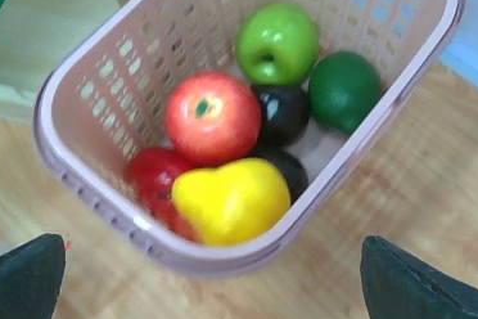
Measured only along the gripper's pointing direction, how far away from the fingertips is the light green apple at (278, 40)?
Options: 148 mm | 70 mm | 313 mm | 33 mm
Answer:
313 mm
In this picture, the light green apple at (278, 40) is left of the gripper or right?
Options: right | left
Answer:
right
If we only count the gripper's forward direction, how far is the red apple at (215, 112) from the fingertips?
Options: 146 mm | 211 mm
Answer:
211 mm
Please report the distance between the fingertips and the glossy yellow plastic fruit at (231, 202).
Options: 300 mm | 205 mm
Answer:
205 mm
